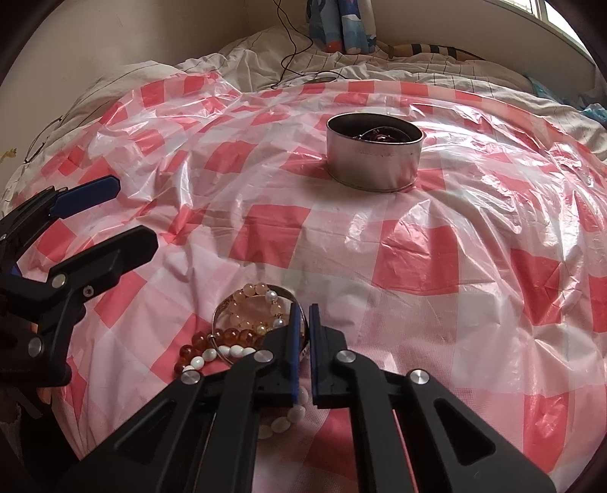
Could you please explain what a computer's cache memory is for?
Cache memory keeps frequently used data close to the processor so that it can be reached more quickly.
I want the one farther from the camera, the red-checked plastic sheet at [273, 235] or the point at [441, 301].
The red-checked plastic sheet at [273, 235].
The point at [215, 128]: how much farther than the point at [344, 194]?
12.5 cm.
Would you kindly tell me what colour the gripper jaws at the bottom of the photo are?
The gripper jaws at the bottom are black.
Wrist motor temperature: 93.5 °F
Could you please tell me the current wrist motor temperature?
93.5 °F
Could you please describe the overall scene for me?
A checked plastic sheet is spread over what looks like a bed, with rumpled pale fabric and a dark cable behind it. A round metal container sits on the sheet, and some beaded jewellery lies nearer the camera by the gripper jaws. Another dark mechanical part reaches in from the left, and daylight comes through a window at the upper right.
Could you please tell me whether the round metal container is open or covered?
The round metal container is open at the top.
